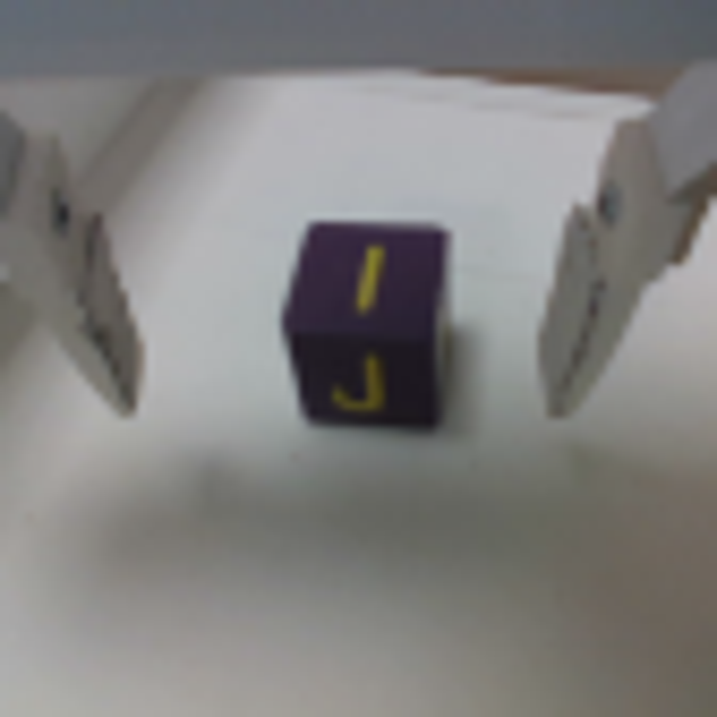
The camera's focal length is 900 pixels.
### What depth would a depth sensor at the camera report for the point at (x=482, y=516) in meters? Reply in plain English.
That's 0.215 m.

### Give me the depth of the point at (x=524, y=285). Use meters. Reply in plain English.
Estimated at 0.255 m.

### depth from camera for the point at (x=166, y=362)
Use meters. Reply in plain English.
0.247 m or so.

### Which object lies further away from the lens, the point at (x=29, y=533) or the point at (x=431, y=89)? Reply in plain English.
I think the point at (x=431, y=89).

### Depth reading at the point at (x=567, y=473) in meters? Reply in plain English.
That's 0.220 m.

